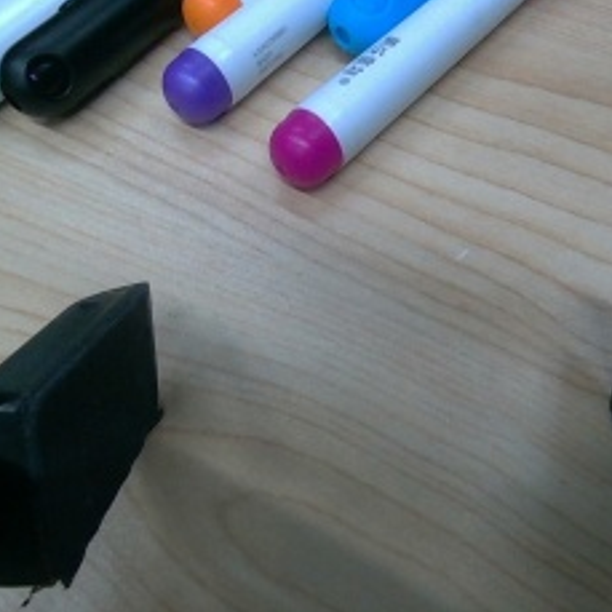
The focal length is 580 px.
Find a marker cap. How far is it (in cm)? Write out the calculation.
Position in the image: (303, 145)
Opposite edges: (278, 124), (329, 175)
Apparent size = √((329 − 278)² + (175 − 124)²) = 72 px
Physical size ≈ 1.4 cm
Depth = focal length × physical size / apparent size = 580 × 1.4 / 72 = 11.3 cm
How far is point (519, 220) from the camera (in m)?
0.120
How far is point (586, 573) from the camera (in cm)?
9.0
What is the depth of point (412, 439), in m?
0.100
